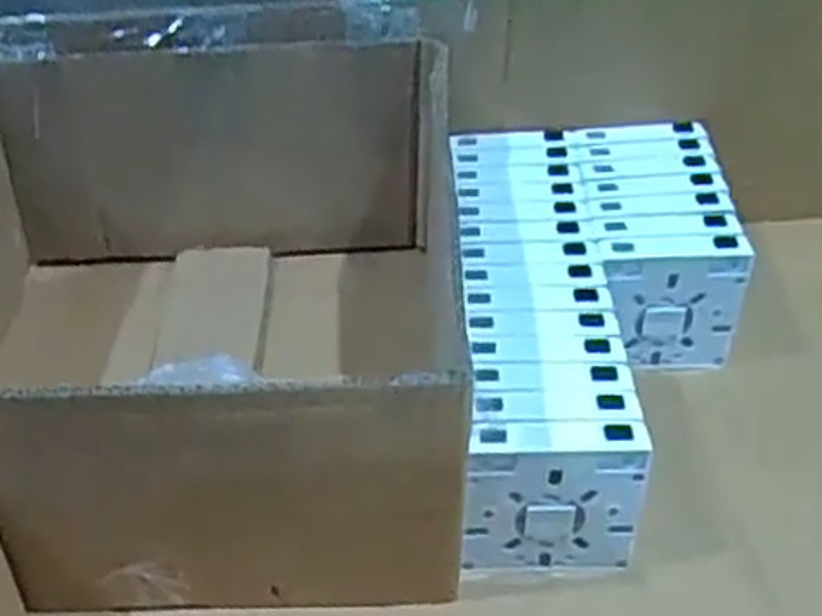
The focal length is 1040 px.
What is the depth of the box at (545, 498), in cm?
51.6
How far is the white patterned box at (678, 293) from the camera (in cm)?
62.5
